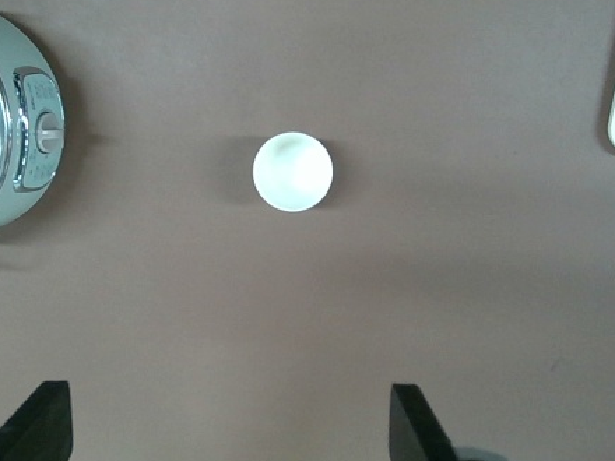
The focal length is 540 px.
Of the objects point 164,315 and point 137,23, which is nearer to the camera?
point 137,23

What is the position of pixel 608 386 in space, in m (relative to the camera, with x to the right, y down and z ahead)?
(0.354, 0.183, 0.673)

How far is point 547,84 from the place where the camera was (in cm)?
59.3

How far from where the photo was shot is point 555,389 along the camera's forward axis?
2.207 feet

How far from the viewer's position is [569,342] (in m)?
0.660

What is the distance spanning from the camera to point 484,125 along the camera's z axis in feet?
1.970

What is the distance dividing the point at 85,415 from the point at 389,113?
0.519m

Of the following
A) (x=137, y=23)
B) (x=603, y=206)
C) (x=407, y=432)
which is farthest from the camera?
(x=603, y=206)

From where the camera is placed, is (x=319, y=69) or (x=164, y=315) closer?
(x=319, y=69)

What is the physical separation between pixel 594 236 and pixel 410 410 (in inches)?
22.78

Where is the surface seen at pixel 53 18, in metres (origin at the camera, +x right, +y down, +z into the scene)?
(-0.277, -0.231, 0.560)

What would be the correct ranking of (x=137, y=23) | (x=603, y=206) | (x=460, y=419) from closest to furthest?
1. (x=137, y=23)
2. (x=603, y=206)
3. (x=460, y=419)

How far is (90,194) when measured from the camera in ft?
1.985

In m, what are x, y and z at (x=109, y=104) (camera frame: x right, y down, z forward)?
(-0.221, -0.141, 0.583)

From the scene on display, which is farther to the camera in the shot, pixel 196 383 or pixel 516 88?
pixel 196 383

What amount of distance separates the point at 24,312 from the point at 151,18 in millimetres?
379

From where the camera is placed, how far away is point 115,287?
0.631 m

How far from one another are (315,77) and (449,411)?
1.401 ft

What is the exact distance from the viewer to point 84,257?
622 mm

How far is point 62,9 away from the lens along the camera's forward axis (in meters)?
0.558

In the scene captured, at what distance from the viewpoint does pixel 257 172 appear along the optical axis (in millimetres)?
521

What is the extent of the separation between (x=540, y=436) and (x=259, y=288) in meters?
0.386

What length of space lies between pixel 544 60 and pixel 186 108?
388 mm
